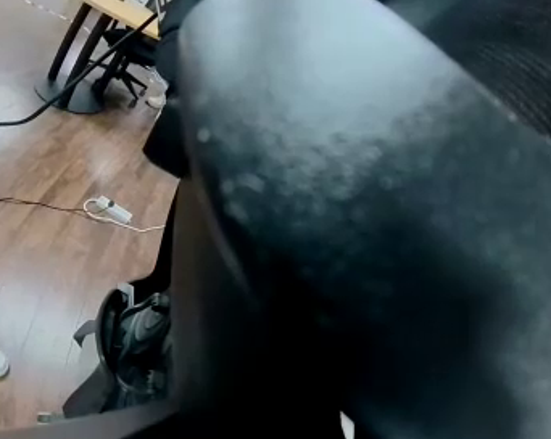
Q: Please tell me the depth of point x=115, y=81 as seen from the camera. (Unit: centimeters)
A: 211 centimeters
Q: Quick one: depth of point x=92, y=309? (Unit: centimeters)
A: 85 centimeters
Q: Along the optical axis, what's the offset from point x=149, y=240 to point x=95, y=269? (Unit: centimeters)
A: -34 centimeters
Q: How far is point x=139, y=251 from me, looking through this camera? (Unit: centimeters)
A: 122 centimeters
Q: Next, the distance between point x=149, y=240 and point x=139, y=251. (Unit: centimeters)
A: 11 centimeters
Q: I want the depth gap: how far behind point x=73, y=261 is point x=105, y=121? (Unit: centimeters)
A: 75 centimeters
